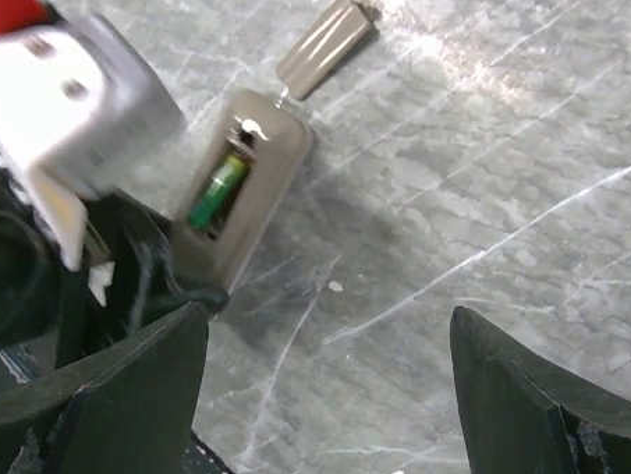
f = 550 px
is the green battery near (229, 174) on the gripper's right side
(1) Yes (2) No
(2)

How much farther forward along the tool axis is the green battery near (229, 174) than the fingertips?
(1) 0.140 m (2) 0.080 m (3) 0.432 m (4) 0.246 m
(1)

